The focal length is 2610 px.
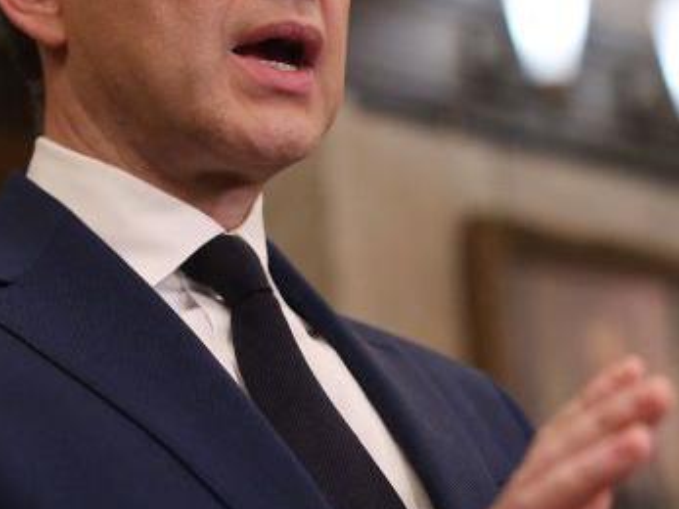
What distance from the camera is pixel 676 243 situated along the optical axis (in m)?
8.45

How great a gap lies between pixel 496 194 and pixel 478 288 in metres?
0.41

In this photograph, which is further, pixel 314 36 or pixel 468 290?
pixel 468 290

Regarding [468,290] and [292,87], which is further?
[468,290]

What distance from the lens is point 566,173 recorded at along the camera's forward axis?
8.13 meters

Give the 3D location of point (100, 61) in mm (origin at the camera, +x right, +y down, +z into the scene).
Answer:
(-197, -159, 2155)

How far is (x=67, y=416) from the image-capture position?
6.15 feet

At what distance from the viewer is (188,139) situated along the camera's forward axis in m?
2.09

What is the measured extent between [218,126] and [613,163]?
20.8 ft

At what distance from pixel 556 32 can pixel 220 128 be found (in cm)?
564

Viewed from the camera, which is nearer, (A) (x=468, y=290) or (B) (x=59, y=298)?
(B) (x=59, y=298)

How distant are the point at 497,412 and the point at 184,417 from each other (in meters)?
0.53

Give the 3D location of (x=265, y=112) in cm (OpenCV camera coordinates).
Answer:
(-6, -11, 209)

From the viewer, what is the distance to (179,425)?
1.88m

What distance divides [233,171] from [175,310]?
14 centimetres

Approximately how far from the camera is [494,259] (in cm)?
754

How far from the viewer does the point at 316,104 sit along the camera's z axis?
2117 mm

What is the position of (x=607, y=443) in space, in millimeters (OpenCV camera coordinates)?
(145, 102, 1419)

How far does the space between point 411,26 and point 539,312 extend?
0.93 metres

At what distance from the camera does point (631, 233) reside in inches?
327

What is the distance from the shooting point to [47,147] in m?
2.18
